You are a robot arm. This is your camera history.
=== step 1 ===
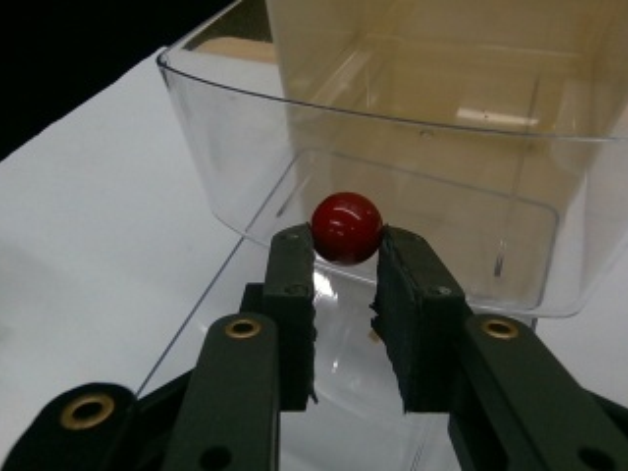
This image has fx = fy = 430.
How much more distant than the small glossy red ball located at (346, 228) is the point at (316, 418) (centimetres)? 10.0cm
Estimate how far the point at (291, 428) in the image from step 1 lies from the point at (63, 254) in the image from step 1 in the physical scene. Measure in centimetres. 21.0cm
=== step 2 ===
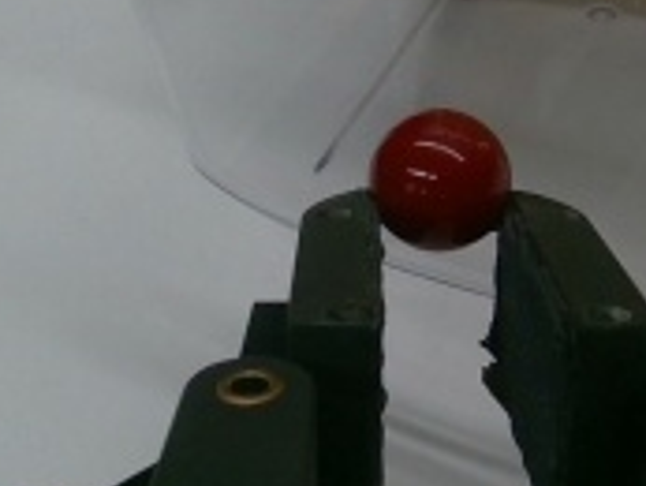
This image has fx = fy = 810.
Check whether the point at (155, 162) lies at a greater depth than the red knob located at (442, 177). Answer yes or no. yes
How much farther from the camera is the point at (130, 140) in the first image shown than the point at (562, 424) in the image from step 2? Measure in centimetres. 31.8cm
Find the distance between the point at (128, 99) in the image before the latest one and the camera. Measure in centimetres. 44.7cm
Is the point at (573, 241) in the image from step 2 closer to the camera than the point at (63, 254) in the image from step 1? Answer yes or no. yes
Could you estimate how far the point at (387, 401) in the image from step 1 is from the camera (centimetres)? 20.9cm
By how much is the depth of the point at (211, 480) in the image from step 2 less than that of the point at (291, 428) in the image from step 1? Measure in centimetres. 14.5cm
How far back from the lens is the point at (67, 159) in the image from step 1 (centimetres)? 38.3cm
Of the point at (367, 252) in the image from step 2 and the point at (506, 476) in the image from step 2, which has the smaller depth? the point at (367, 252) in the image from step 2
